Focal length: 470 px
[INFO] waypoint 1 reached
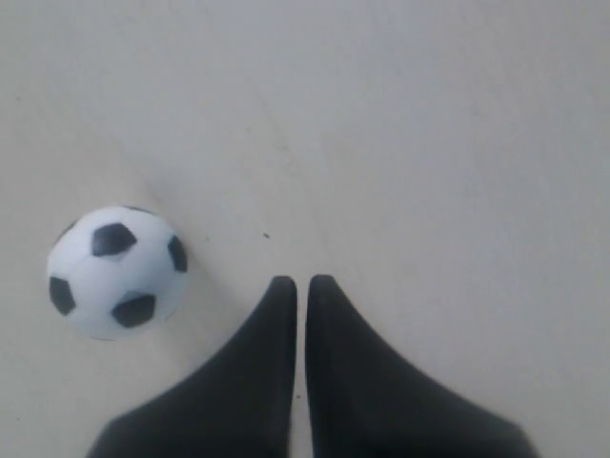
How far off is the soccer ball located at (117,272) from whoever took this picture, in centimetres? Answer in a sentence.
The distance between the camera and the soccer ball located at (117,272) comes out to 11.5 centimetres.
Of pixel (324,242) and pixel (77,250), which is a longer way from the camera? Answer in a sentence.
Depth comparison of pixel (324,242) and pixel (77,250): the farther is pixel (324,242).
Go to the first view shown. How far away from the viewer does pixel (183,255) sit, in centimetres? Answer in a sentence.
Pixel (183,255) has a depth from the camera of 13.3 centimetres.
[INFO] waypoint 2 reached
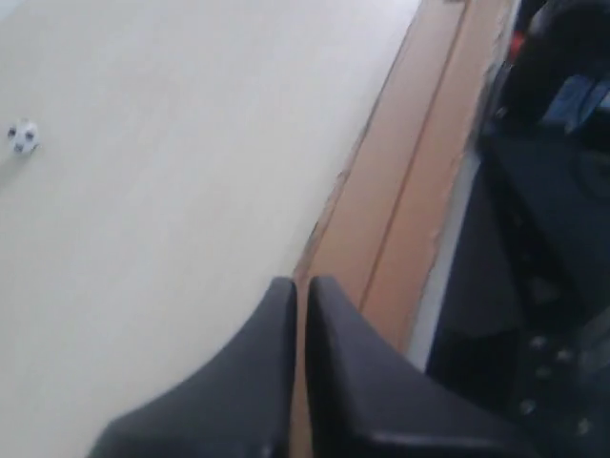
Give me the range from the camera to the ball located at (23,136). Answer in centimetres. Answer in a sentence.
The distance between the camera and the ball located at (23,136) comes out to 58.9 centimetres.
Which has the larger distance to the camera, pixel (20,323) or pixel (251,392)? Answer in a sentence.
Of pixel (20,323) and pixel (251,392), the more remote from the camera is pixel (20,323).
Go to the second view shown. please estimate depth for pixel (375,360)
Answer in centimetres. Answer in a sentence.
The range from the camera to pixel (375,360) is 7.7 centimetres.
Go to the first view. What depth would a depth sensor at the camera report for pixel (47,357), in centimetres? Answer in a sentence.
The estimated depth of pixel (47,357) from the camera is 17.6 centimetres.
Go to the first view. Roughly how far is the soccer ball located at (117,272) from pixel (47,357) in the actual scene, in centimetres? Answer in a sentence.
The direct distance between the soccer ball located at (117,272) and pixel (47,357) works out to 8.8 centimetres.
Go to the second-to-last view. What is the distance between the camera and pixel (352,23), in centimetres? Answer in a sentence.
The depth of pixel (352,23) is 11.7 centimetres.
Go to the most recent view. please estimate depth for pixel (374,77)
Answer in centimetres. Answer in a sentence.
In camera coordinates, pixel (374,77) has a depth of 61.4 centimetres.
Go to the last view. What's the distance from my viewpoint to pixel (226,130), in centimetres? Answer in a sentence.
Pixel (226,130) sits 57.8 centimetres from the camera.
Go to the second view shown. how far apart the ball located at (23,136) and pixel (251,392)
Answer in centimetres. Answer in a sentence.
distance from the ball located at (23,136) to pixel (251,392) is roughly 63.5 centimetres
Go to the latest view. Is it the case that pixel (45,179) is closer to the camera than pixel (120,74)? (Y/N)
Y
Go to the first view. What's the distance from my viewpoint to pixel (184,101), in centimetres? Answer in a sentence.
Pixel (184,101) appears at a camera distance of 13.0 centimetres.
